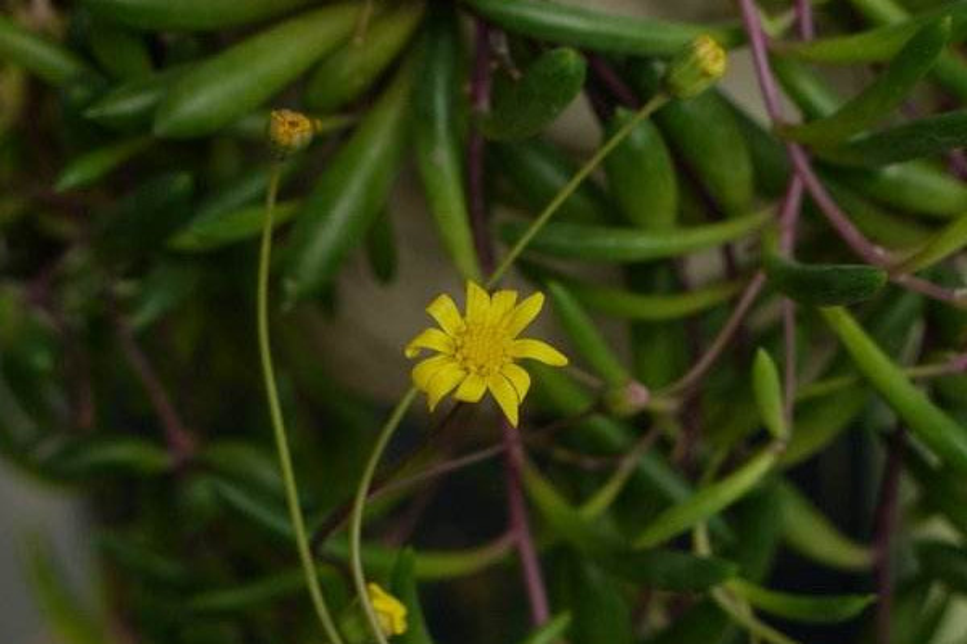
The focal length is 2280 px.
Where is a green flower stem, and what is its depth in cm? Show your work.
Location: (574, 185)
Opposite edges: (485, 287), (659, 94)
Size in the image = √((659 − 485)² + (287 − 94)²) = 260 px
True size ≈ 2.7 cm
Distance = focal length × true size ÷ size in the image = 2280 × 2.7 ÷ 260 = 23.7 cm
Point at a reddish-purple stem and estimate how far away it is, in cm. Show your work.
Location: (487, 266)
Opposite edges: (477, 20), (535, 623)
Size in the image = √((535 − 477)² + (623 − 20)²) = 606 px
True size ≈ 7.0 cm
Distance = focal length × true size ÷ size in the image = 2280 × 7.0 ÷ 606 = 26.3 cm
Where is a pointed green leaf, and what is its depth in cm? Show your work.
Location: (632, 240)
Opposite edges: (510, 240), (771, 218)
Size in the image = √((771 − 510)² + (240 − 218)²) = 262 px
True size ≈ 2.9 cm
Distance = focal length × true size ÷ size in the image = 2280 × 2.9 ÷ 262 = 25.2 cm
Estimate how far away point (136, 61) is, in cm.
26.6
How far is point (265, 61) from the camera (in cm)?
25.7
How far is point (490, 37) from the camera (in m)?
0.254
